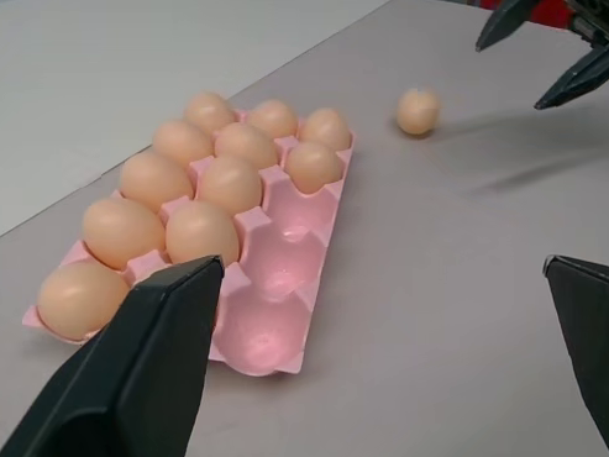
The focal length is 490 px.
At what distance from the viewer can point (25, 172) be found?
0.380 m

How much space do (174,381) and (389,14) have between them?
27.80 inches

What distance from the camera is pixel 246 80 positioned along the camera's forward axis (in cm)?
50.7

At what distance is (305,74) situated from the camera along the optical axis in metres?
0.521

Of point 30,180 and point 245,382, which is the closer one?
point 245,382

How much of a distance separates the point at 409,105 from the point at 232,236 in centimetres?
21.9

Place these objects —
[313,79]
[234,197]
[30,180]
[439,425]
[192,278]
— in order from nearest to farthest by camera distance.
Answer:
[192,278] → [439,425] → [234,197] → [30,180] → [313,79]

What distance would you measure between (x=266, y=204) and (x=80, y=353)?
0.236 meters

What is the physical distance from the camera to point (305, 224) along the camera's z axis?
30.1cm

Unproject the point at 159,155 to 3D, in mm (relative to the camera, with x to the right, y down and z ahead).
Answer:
(-90, -46, 315)

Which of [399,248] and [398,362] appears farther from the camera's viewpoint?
[399,248]

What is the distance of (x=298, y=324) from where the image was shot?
0.241 meters

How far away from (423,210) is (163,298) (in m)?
0.294

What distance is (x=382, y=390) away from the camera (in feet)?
0.779

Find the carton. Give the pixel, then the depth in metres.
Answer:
(266, 321), 0.250 metres

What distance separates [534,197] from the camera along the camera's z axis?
1.185 ft

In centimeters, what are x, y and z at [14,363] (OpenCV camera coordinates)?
(-14.5, 6.8, 25.0)

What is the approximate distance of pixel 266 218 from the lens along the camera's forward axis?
0.282m
